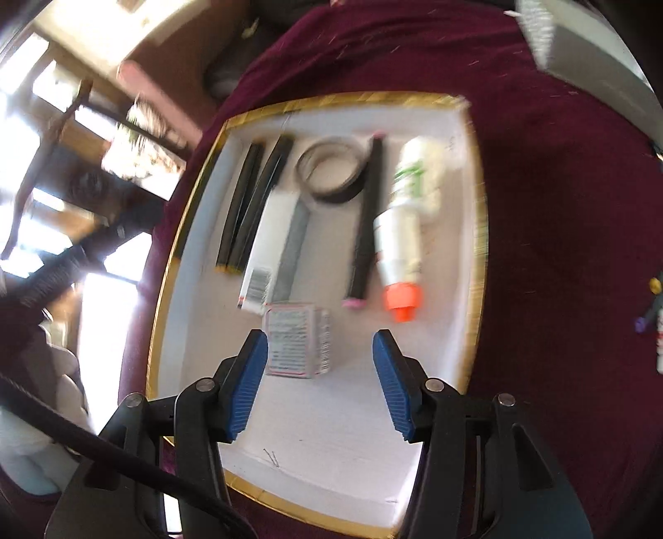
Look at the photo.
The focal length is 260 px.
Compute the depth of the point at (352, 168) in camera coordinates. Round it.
17cm.
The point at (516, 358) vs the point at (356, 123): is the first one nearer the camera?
Yes.
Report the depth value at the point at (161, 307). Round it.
17cm.
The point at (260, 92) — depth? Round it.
24cm.
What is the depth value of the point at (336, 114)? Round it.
17cm.
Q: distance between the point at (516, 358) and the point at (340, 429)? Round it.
12cm.
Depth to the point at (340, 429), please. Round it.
14cm.
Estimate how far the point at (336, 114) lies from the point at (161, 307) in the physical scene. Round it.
20cm.
